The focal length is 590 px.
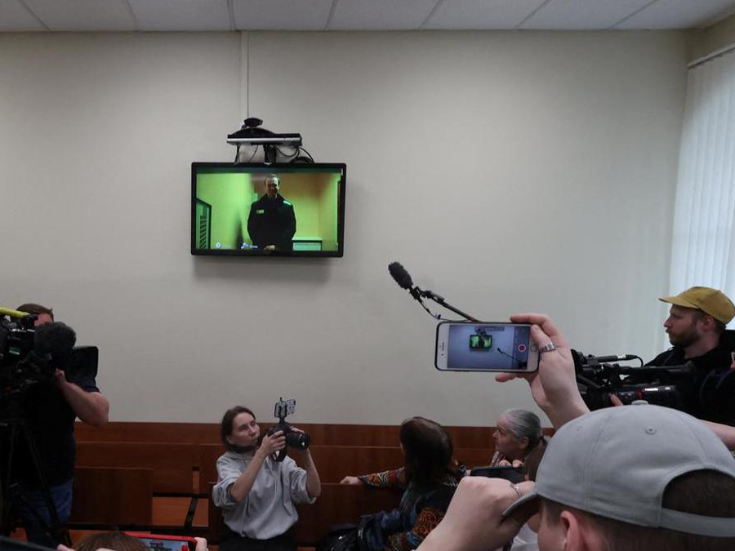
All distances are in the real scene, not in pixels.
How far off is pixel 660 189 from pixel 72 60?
413 centimetres

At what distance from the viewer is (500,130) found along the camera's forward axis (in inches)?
173

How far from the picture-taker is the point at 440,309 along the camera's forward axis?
4298 mm

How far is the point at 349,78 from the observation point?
4.22 m

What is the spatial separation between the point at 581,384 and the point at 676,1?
2.99 m

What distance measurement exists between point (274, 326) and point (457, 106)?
196 cm

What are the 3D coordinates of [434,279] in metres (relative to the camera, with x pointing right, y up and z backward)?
(0.44, -0.04, -4.34)

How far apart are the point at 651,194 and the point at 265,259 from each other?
8.79 ft

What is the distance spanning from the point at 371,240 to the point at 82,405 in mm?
2511

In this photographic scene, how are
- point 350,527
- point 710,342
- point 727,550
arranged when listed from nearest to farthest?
point 727,550 < point 350,527 < point 710,342

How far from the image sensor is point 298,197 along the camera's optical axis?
4102mm

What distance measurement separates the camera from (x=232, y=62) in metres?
4.07

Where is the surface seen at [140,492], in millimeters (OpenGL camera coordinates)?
(-1141, -1093, -2717)

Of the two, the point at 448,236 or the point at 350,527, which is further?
the point at 448,236

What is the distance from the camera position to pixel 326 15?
389 centimetres

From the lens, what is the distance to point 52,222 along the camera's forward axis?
12.7ft

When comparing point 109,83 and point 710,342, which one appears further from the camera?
point 109,83

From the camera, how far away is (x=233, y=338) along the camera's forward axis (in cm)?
412

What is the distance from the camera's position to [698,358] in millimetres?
2989

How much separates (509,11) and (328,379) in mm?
2612

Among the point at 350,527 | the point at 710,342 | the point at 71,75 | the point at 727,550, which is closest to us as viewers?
the point at 727,550

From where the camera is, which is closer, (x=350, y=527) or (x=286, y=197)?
(x=350, y=527)

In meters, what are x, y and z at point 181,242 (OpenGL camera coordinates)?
(-1.33, 0.24, -4.05)
